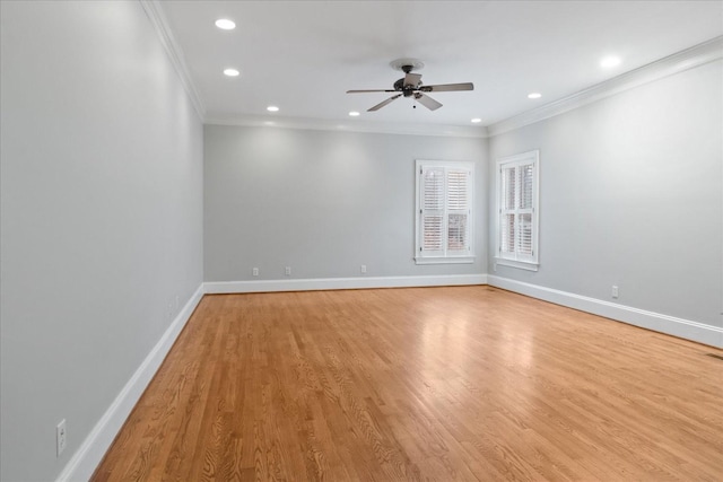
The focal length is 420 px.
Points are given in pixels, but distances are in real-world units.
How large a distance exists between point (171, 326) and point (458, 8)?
12.0ft

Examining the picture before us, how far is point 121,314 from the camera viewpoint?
2373 millimetres

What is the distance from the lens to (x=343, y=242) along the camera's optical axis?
709 centimetres

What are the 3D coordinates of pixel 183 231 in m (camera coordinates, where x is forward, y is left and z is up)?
(4.62, 1.95, 0.10)

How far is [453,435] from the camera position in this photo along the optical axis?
2.25 metres

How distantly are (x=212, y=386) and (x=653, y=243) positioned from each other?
15.0 ft

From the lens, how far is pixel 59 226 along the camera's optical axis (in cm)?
160

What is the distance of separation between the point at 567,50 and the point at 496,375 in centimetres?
314

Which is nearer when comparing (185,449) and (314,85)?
(185,449)

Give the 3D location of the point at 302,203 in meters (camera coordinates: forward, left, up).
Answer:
(6.91, 0.97, 0.61)

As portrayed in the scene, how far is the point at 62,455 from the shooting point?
5.29ft

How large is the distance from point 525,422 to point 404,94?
11.3 feet

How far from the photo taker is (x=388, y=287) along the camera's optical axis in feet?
23.8

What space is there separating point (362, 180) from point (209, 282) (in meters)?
2.98

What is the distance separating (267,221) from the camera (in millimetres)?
6781

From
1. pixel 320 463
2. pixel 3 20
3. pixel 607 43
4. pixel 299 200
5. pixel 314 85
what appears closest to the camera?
pixel 3 20

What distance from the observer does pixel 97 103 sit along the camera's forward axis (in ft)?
6.68

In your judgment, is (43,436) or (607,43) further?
(607,43)

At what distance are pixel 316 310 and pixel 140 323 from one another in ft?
9.29

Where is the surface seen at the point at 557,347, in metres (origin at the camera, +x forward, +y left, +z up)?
(3.89, -1.81, -0.98)

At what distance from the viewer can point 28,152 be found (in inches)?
54.1

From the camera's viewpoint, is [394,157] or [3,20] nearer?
[3,20]

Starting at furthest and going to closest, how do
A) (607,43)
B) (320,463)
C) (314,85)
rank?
(314,85) > (607,43) > (320,463)
